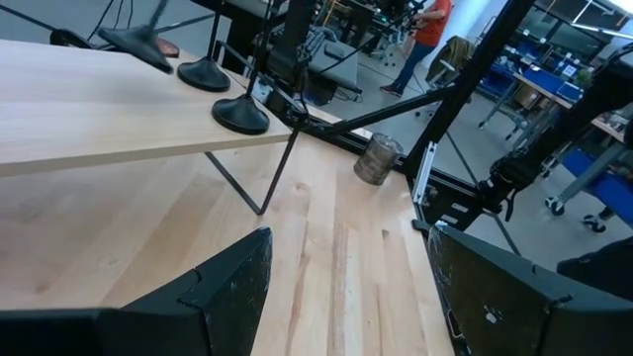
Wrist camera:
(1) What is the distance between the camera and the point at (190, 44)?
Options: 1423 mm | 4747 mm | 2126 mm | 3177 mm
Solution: 3177 mm
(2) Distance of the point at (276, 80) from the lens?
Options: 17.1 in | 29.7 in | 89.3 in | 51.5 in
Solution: 29.7 in
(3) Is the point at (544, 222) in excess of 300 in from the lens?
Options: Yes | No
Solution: No
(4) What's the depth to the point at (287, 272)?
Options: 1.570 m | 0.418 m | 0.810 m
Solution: 0.418 m
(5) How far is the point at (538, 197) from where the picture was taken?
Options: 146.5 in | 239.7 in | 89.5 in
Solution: 146.5 in
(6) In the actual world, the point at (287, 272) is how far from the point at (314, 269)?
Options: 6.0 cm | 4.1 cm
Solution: 4.1 cm
